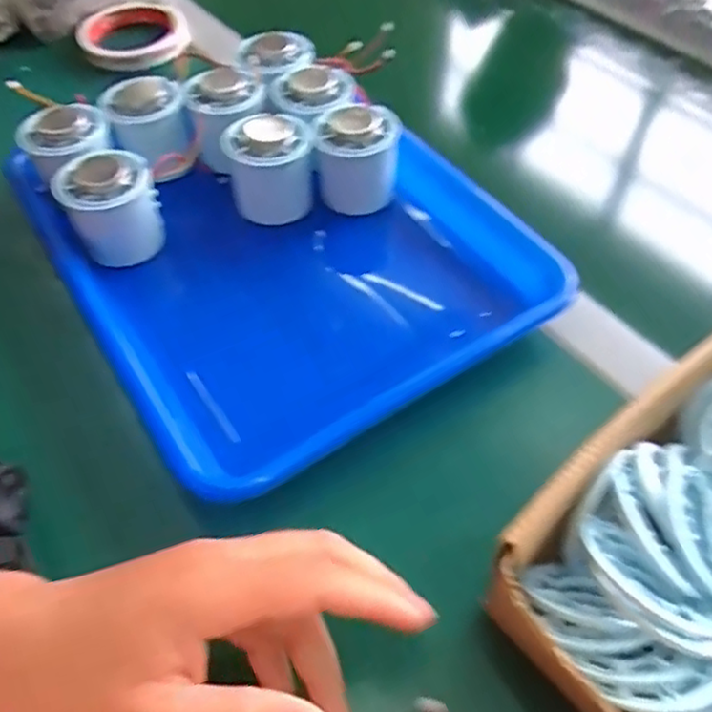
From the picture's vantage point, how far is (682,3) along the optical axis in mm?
596

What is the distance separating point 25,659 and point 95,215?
0.843ft

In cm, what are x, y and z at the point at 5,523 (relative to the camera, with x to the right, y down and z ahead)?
(-15.4, 7.3, 29.2)

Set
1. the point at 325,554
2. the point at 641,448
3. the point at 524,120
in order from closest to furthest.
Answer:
the point at 325,554, the point at 641,448, the point at 524,120

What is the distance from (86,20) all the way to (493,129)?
2.742 ft

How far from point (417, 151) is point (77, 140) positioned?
217 mm

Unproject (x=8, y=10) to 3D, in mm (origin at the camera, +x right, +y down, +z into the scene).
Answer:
(-309, -308, 592)

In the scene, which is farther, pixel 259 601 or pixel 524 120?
pixel 524 120

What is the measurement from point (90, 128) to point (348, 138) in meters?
0.171

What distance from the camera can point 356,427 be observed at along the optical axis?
12.99 inches

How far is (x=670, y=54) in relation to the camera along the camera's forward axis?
647 millimetres

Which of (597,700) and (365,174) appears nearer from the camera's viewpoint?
(597,700)

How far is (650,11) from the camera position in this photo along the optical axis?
63.6 cm

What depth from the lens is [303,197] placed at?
17.46 inches

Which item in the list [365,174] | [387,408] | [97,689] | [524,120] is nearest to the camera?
[97,689]

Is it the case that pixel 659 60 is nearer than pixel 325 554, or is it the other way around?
pixel 325 554

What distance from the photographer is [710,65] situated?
0.626 meters

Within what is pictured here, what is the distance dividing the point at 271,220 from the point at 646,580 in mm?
313

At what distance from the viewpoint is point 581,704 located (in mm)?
225

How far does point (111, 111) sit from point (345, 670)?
14.90 inches

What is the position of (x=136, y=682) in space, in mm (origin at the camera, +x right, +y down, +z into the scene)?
(-72, 108, 220)

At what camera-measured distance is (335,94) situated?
450 millimetres

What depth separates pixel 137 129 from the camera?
442mm
